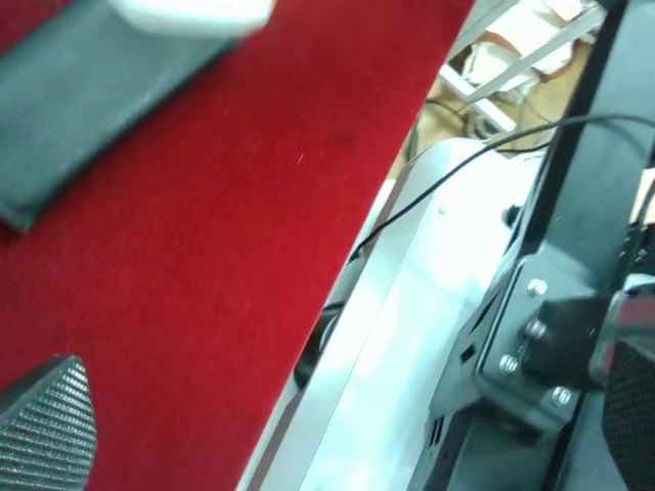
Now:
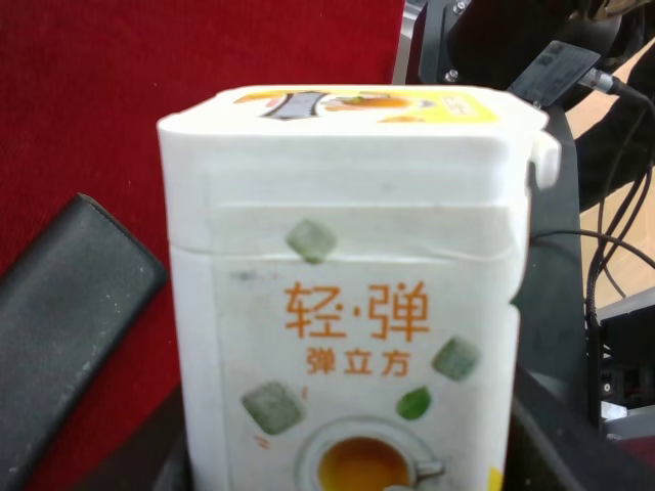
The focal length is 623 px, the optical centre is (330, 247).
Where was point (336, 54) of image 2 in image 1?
out of view
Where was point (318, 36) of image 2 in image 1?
out of view
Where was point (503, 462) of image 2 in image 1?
moved
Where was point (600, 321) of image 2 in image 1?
[646, 225]
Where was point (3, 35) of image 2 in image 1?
out of view
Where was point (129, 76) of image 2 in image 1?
out of view
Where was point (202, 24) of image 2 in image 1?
out of view
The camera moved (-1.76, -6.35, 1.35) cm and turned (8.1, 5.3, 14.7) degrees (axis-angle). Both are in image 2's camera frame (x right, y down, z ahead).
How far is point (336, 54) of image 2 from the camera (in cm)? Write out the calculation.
Match in image 1: out of view, so can't triangulate
Estimated depth ~ 50.0 cm
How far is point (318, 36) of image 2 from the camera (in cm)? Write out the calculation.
Match in image 1: out of view, so can't triangulate
Estimated depth ~ 49.6 cm
